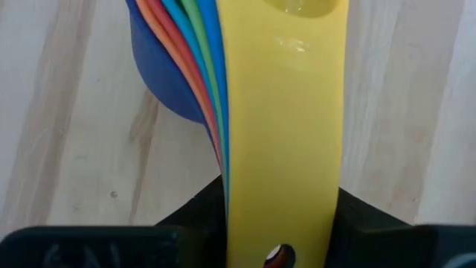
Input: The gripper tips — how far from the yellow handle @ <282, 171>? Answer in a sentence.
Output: The gap from the gripper tips to the yellow handle @ <282, 171> is around 50 millimetres.
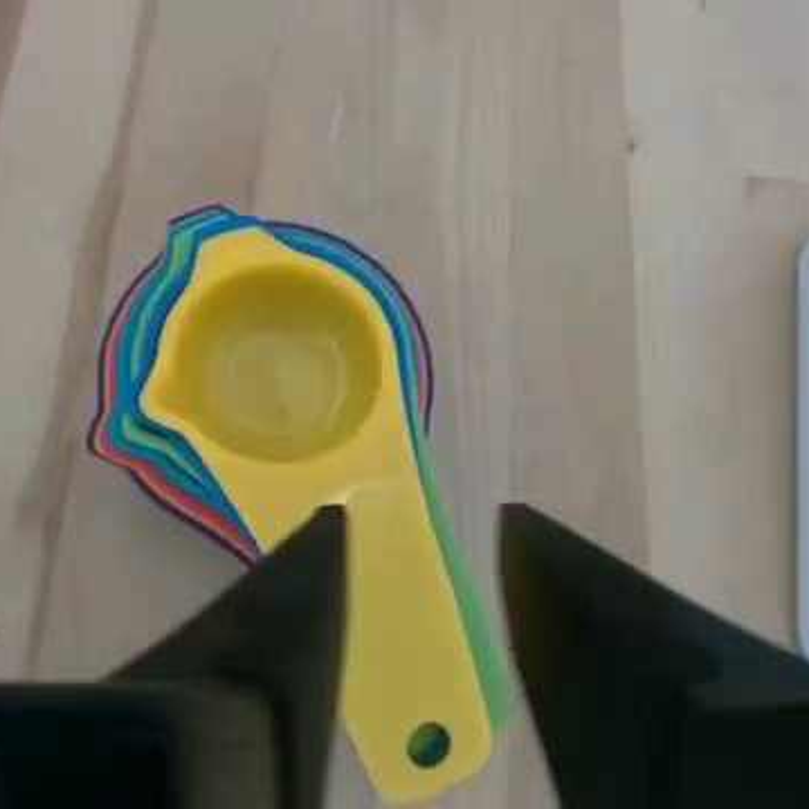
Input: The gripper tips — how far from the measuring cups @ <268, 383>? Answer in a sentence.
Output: The gap from the gripper tips to the measuring cups @ <268, 383> is around 75 millimetres.
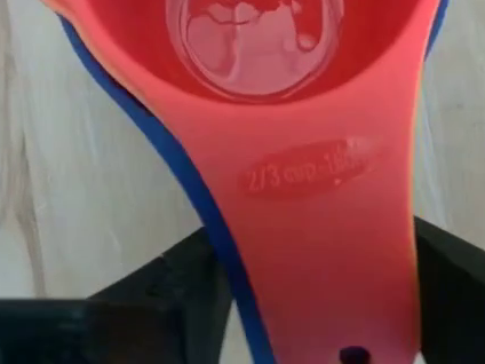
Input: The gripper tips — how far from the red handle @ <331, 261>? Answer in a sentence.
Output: The gap from the gripper tips to the red handle @ <331, 261> is around 38 millimetres.
